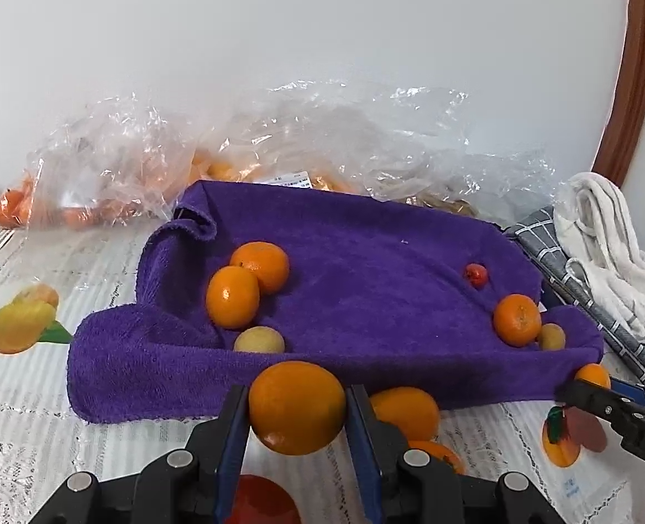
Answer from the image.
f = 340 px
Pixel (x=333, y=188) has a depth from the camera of 0.339m.
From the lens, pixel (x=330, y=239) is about 0.312m away.
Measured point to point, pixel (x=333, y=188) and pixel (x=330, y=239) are 0.060m apart.
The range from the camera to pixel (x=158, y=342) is 0.134m.
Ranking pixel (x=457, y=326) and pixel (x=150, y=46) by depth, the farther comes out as pixel (x=150, y=46).
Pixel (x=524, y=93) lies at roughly 0.418m from the camera.
